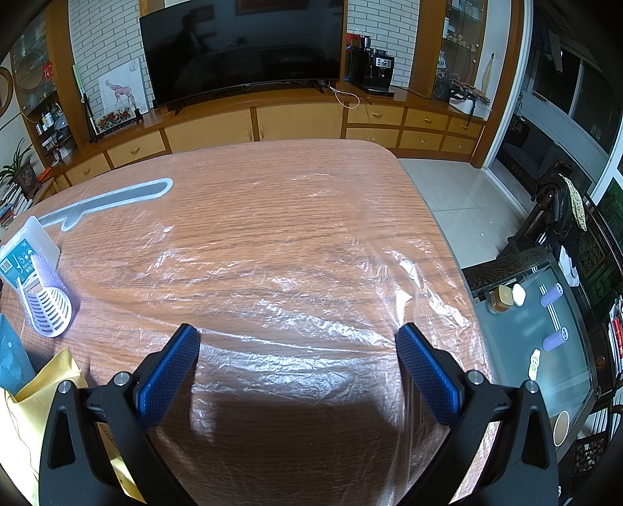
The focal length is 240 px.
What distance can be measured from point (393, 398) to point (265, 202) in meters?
0.152

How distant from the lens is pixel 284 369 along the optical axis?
0.352ft

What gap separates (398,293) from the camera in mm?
130

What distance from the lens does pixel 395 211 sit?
0.168 m

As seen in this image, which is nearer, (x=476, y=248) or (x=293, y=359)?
(x=293, y=359)

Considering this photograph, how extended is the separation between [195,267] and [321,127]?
1504mm

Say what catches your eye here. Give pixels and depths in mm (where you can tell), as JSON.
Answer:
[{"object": "yellow padded envelope", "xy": [47, 401]}, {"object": "glass side table", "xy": [537, 335]}, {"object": "plastic sheet", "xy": [292, 280], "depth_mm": 135}, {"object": "teal packet", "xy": [12, 358]}, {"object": "white slotted basket", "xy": [49, 311]}, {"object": "purple roller", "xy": [47, 273]}]

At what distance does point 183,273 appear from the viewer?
137 mm

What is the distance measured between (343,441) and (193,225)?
0.164m

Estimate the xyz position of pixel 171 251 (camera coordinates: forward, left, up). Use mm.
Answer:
(148, 87, 9)

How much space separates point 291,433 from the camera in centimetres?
8.9

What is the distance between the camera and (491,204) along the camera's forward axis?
1.425m

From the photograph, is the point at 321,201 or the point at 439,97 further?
the point at 439,97

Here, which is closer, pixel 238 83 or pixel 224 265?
pixel 224 265

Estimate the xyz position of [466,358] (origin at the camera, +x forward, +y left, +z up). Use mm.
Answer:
(105, -95, -53)

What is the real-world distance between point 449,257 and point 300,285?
0.106m

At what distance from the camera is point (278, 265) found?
0.462 ft

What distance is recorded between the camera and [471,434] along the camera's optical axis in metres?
0.038
